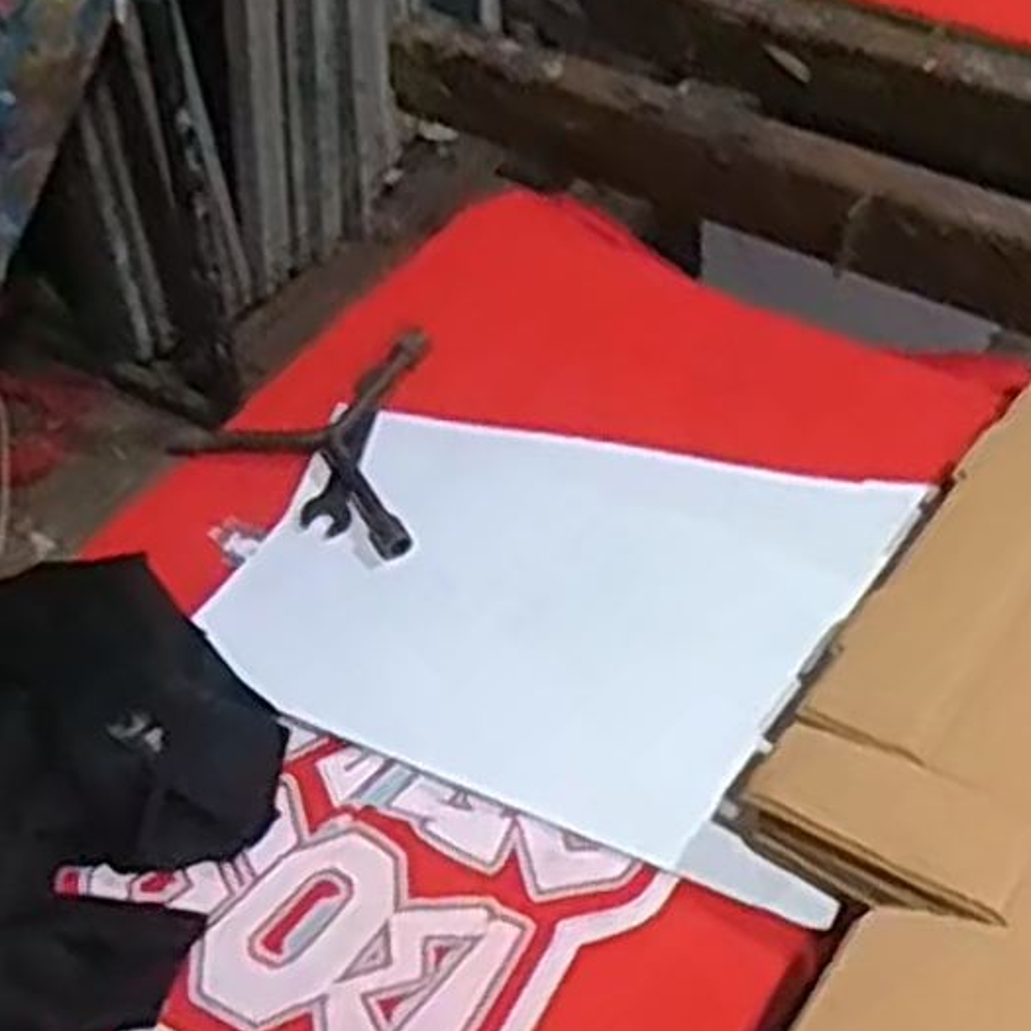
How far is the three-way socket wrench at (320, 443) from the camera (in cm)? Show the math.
Edges: (169, 447), (427, 338)
Physical size parallel to the image plane ≈ 15.2 cm
Size in pixels = √((427 − 169)² + (447 − 338)²) = 280 px
Focal length ≈ 1540 px
Depth = focal length × physical size / size in pixels = 1540 × 15.2 / 280 = 83.6 cm
